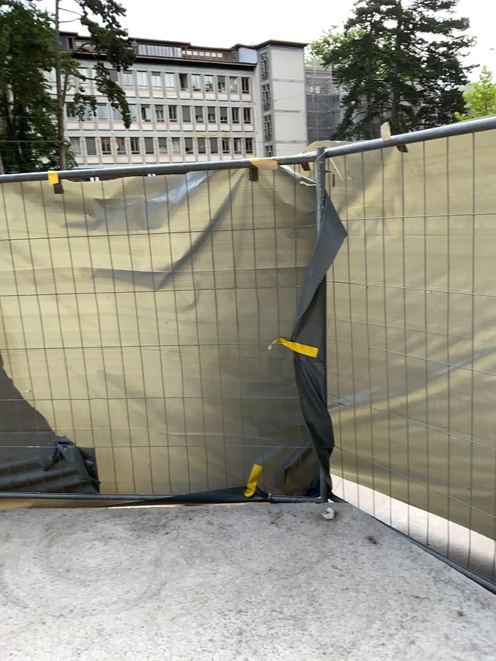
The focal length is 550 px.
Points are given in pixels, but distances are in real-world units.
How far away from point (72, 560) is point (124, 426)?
2.95 feet

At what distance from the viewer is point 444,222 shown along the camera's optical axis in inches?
95.1

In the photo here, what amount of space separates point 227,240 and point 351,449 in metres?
1.43

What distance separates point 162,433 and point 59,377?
2.30 ft

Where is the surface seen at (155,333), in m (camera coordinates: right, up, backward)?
(-0.52, -0.02, -3.03)

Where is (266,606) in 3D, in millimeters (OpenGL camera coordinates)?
(64, -1049, -2074)

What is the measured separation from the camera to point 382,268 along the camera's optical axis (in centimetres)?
284

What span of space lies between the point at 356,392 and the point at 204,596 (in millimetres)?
1415

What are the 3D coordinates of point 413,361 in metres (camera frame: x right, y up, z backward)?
(0.84, -0.17, -2.81)

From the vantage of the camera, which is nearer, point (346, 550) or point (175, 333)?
point (346, 550)

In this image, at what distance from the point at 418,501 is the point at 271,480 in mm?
803

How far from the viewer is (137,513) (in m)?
2.87

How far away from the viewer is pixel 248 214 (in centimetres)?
266

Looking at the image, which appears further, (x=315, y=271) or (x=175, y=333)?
(x=175, y=333)

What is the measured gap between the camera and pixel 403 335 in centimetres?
283

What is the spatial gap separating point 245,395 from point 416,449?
95 centimetres

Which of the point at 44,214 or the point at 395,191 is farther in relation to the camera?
the point at 44,214

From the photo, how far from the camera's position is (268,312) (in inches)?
110

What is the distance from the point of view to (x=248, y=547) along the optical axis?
8.05 ft

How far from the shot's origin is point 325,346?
281 centimetres

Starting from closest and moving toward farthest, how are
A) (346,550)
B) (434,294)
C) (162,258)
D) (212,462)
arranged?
(346,550) → (434,294) → (162,258) → (212,462)

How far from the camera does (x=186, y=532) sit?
263 centimetres

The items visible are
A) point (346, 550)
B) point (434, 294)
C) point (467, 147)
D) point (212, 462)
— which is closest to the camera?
point (467, 147)
